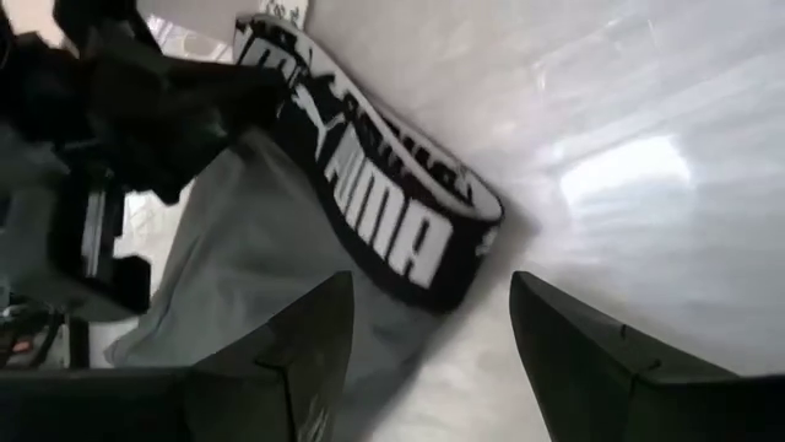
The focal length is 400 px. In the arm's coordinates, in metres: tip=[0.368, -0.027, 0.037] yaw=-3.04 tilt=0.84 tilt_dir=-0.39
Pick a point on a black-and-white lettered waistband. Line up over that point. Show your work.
Black-and-white lettered waistband: at (415, 214)
Going straight down, the gripper lands at: (500, 277)
Gap right in the picture ≈ -0.021 m
Gap up in the picture ≈ 0.021 m
Picture right, in the arm's axes = (cos(yaw), sin(yaw)) = (cos(-3.04), sin(-3.04)) = (-0.995, -0.101)
Picture up, in the arm's axes = (-sin(yaw), cos(yaw)) = (0.101, -0.995)
Move = gap right × picture right + gap up × picture up = -0.021 × (-0.995, -0.101) + 0.021 × (0.101, -0.995) = (0.023, -0.019) m
Goal = tip + move = (0.368, -0.027) + (0.023, -0.019) = (0.391, -0.046) m
Length of the move = √(0.023² + (-0.019)²) = 0.030 m
Lined up already (within 0.02 m)? 0.030 ≥ 0.02, so no
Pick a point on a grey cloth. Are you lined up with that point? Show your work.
Grey cloth: at (258, 249)
Going straight down, the gripper lands at: (500, 277)
Gap right in the picture ≈ -0.129 m
Gap up in the picture ≈ 0.004 m
Picture right, in the arm's axes = (cos(yaw), sin(yaw)) = (cos(-3.04), sin(-3.04)) = (-0.995, -0.101)
Picture up, in the arm's axes = (-sin(yaw), cos(yaw)) = (0.101, -0.995)
Move = gap right × picture right + gap up × picture up = -0.129 × (-0.995, -0.101) + 0.004 × (0.101, -0.995) = (0.129, 0.009) m
Goal = tip + move = (0.368, -0.027) + (0.129, 0.009) = (0.497, -0.018) m
Length of the move = √(0.129² + 0.009²) = 0.129 m
Lined up (within 0.02 m)? 0.129 ≥ 0.02, so no
